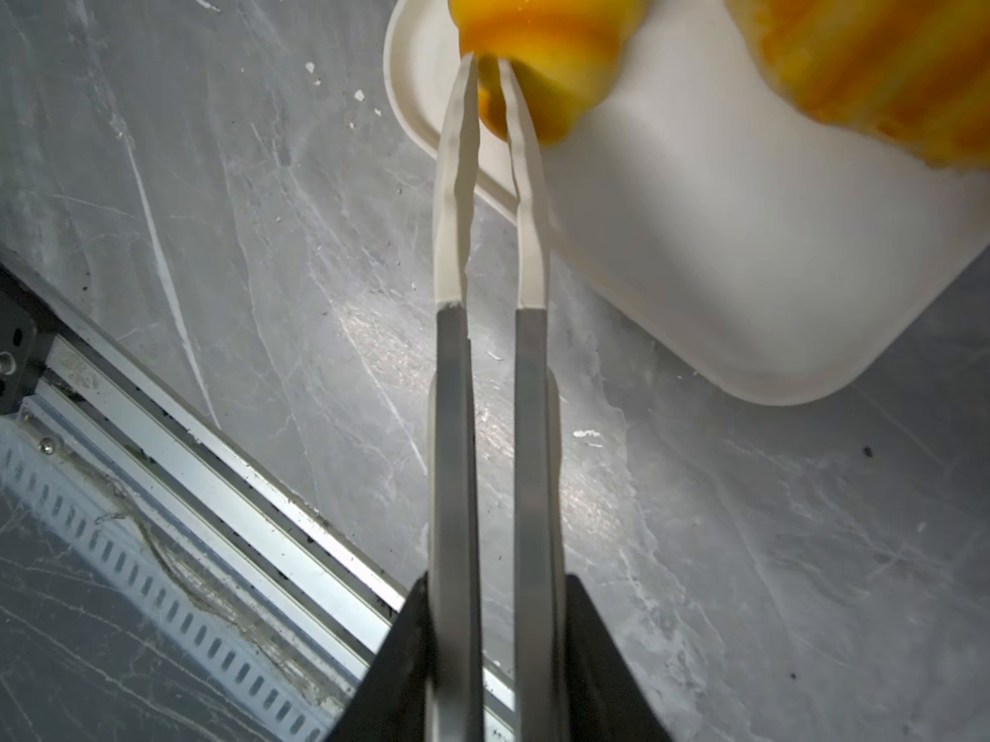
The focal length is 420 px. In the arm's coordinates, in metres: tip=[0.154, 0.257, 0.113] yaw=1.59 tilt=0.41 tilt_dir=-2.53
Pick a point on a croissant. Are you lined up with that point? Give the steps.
Croissant: at (543, 38)
Going straight down, the gripper lands at: (490, 597)
Error right in the picture ≈ 0.003 m
Error up in the picture ≈ 0.140 m
Picture right, in the arm's axes = (cos(yaw), sin(yaw)) = (cos(1.59), sin(1.59)) = (-0.019, 1.000)
Picture up, in the arm's axes = (-sin(yaw), cos(yaw)) = (-1.000, -0.019)
Move = error right * picture right + error up * picture up = 0.003 * (-0.019, 1.000) + 0.140 * (-1.000, -0.019) = (-0.140, 0.000) m
Target = tip + move = (0.154, 0.257) + (-0.140, 0.000) = (0.014, 0.257) m
Distance to move = sqrt((-0.140)^2 + 0.000^2) = 0.140 m
Lined up (within 0.02 m)? 0.140 >= 0.02, so no
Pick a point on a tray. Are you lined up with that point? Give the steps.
Tray: at (741, 258)
Going straight down, the gripper lands at: (490, 597)
Error right in the picture ≈ 0.078 m
Error up in the picture ≈ 0.078 m
Picture right, in the arm's axes = (cos(yaw), sin(yaw)) = (cos(1.59), sin(1.59)) = (-0.019, 1.000)
Picture up, in the arm's axes = (-sin(yaw), cos(yaw)) = (-1.000, -0.019)
Move = error right * picture right + error up * picture up = 0.078 * (-0.019, 1.000) + 0.078 * (-1.000, -0.019) = (-0.079, 0.077) m
Target = tip + move = (0.154, 0.257) + (-0.079, 0.077) = (0.075, 0.334) m
Distance to move = sqrt((-0.079)^2 + 0.077^2) = 0.110 m
Lined up (within 0.02 m)? 0.110 >= 0.02, so no
